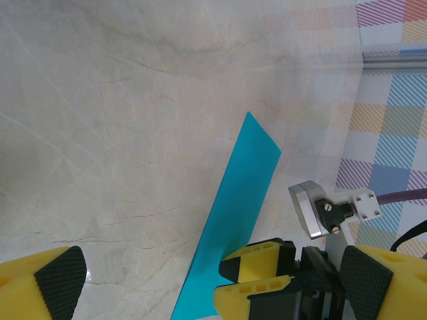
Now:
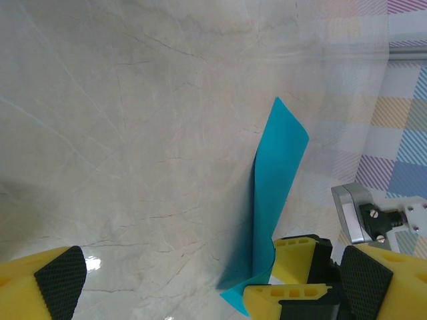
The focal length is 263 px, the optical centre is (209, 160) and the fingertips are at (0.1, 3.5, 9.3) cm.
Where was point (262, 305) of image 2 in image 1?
[231, 302]
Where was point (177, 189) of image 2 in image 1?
[157, 190]
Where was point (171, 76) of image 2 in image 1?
[148, 91]
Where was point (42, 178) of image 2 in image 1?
[35, 181]
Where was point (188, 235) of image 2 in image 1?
[169, 233]
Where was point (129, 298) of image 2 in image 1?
[114, 291]
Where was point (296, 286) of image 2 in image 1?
[262, 281]
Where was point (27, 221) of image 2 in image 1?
[21, 219]
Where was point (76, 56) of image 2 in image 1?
[64, 77]
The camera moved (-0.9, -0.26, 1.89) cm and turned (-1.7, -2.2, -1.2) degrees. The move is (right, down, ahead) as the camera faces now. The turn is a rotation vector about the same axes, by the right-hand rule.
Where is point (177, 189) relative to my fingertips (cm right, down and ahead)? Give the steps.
Match in image 1: (157, 190)
Lens distortion: small
Corrected for the turn = (157, 190) rotated by (1.7, 2.2, 1.2) degrees = (167, 181)
Parallax in x = 167 - 177 = -10 px
Pixels from centre = 167 - 209 = -42 px
Depth = (focal length * move right - pixels from centre * move ahead) / parallax = (263 * (-0.9) - (-42) * 1.89) / (-10) = (-236.7 - (-79.38)) / (-10) = -157.32 / (-10) = 15.7 cm
Right of the camera = (x - centre x) * depth / focal length = (177 - 209) * 15.7 / 263 = -1.9 cm
Down from the camera = (y - centre y) * depth / focal length = (189 - 160) * 15.7 / 263 = 1.7 cm
Offset = (right, down, depth) - fingertips = (-1.9, 1.7, 15.7) - (0.1, 3.5, 9.3) = (-2.0, -1.8, 6.4) cm
Is that point where the fingertips would close? no
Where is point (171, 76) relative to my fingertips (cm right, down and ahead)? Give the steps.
Match in image 1: (148, 91)
Lens distortion: small
Corrected for the turn = (148, 91) rotated by (1.7, 2.2, 1.2) degrees = (160, 82)
Parallax in x = 160 - 171 = -11 px
Pixels from centre = 160 - 209 = -49 px
Depth = (focal length * move right - pixels from centre * move ahead) / parallax = (263 * (-0.9) - (-49) * 1.89) / (-11) = (-236.7 - (-92.61)) / (-11) = -144.09 / (-11) = 13.1 cm
Right of the camera = (x - centre x) * depth / focal length = (171 - 209) * 13.1 / 263 = -1.9 cm
Down from the camera = (y - centre y) * depth / focal length = (76 - 160) * 13.1 / 263 = -4.2 cm
Offset = (right, down, depth) - fingertips = (-1.9, -4.2, 13.1) - (0.1, 3.5, 9.3) = (-2.0, -7.7, 3.8) cm
Is that point where the fingertips would close? no
